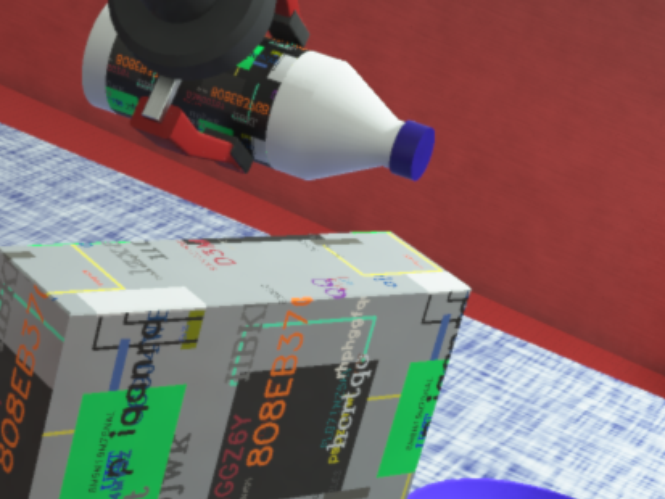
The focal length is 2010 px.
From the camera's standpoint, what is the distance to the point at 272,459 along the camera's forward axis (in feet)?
2.664

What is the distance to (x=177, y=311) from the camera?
2.446ft

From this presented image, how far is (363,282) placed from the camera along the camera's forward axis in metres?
0.813

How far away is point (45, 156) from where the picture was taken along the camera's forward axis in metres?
1.645

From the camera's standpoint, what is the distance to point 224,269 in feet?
2.589

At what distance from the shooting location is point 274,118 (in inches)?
42.09

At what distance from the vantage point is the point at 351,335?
2.649 ft

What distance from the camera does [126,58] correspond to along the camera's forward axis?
109.8 centimetres

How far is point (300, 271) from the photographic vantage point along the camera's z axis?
807 mm
